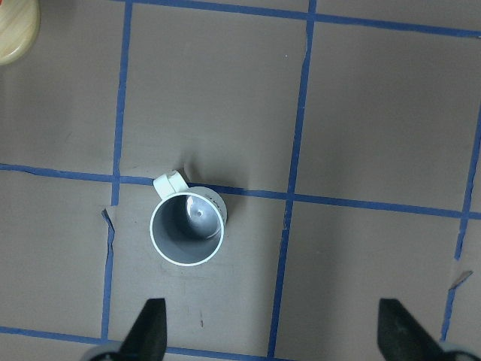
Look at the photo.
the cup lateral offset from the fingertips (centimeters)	left: 9
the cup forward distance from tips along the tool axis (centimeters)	32
